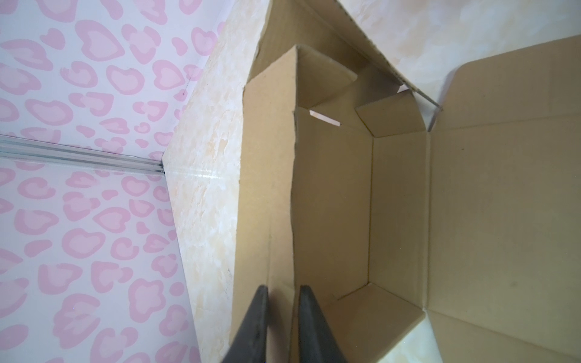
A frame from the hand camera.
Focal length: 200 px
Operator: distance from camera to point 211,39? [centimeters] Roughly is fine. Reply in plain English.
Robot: From where the picture was taken, point 211,39 is about 49 cm away.
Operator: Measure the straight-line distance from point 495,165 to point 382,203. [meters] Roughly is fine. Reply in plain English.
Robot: The estimated distance from point 382,203 to point 495,165 is 0.08 m.
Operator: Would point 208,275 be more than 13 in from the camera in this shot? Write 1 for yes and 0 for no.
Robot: 1
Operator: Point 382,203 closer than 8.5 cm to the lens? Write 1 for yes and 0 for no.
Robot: 0
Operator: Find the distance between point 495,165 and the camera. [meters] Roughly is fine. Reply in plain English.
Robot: In this image, the depth of point 495,165 is roughly 0.15 m.
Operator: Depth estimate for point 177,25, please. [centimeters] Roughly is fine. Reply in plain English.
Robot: The camera sees point 177,25 at a depth of 45 cm.
